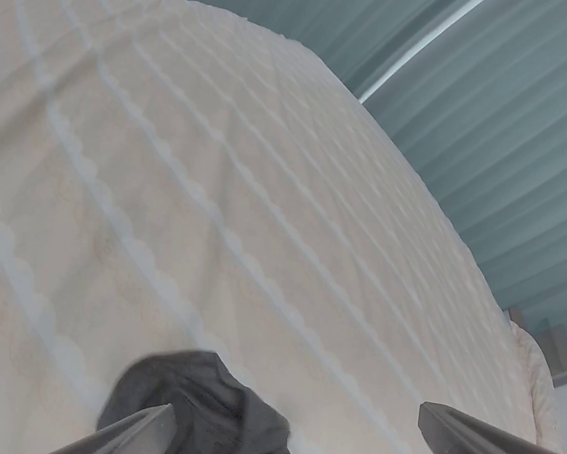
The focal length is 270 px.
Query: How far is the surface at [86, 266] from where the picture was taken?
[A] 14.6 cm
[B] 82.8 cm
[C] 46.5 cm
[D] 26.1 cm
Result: [A] 14.6 cm
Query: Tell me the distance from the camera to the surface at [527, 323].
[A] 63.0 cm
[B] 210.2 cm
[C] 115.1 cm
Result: [C] 115.1 cm
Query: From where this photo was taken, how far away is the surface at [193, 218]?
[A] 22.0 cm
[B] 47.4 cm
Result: [A] 22.0 cm
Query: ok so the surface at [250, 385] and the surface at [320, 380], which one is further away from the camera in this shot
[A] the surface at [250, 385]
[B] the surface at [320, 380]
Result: [B] the surface at [320, 380]
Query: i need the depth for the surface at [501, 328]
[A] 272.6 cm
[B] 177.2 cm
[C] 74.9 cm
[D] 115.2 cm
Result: [C] 74.9 cm
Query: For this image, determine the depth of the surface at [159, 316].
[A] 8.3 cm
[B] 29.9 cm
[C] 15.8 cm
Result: [C] 15.8 cm
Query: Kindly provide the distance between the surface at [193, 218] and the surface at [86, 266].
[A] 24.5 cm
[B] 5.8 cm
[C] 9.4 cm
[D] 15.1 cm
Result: [C] 9.4 cm
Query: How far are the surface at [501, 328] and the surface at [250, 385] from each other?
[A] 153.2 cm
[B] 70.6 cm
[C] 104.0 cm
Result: [C] 104.0 cm
